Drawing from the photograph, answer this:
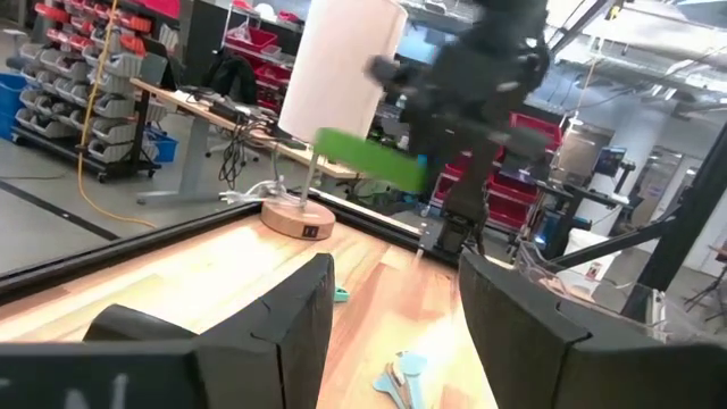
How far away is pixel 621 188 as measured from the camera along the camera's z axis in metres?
4.253

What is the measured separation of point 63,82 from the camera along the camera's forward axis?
2.851m

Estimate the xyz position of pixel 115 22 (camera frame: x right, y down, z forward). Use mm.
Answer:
(-1782, -1320, 2581)

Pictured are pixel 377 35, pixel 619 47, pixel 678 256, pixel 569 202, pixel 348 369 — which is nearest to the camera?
pixel 348 369

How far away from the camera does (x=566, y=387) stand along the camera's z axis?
0.060m

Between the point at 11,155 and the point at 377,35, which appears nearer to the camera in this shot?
the point at 377,35

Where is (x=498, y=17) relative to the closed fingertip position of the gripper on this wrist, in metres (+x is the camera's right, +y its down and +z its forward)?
(0.101, -0.179, 0.198)

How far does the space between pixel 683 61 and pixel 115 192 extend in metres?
6.130

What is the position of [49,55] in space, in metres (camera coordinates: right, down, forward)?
(-2.496, -1.205, 2.867)

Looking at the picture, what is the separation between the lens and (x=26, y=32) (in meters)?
3.007

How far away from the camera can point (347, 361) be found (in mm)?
386

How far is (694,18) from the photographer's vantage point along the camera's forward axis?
12.562 ft

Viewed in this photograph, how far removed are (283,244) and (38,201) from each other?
8.415ft

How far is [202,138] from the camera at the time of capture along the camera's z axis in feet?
9.927

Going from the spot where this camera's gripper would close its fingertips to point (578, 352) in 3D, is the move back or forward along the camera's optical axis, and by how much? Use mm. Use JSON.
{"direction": "back", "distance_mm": 53}

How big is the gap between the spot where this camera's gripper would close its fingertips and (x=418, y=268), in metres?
0.602

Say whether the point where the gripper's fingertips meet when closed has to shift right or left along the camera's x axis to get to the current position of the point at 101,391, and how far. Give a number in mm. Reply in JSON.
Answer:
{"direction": "left", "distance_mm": 36}

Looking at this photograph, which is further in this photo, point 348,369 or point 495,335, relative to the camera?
point 348,369

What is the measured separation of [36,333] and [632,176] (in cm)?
551.0

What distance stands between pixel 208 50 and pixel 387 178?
5.141 meters

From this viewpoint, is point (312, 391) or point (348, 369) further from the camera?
point (348, 369)

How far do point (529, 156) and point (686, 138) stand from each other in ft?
18.667

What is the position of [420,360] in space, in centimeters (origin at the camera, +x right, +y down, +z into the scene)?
(5.3, 14.8, 35.7)

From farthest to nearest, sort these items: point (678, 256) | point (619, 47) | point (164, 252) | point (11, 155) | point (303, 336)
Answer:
point (619, 47) > point (11, 155) > point (678, 256) > point (164, 252) > point (303, 336)

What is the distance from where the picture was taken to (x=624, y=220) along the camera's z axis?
3.772 metres

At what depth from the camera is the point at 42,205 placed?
2279mm

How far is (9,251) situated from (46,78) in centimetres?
185.9
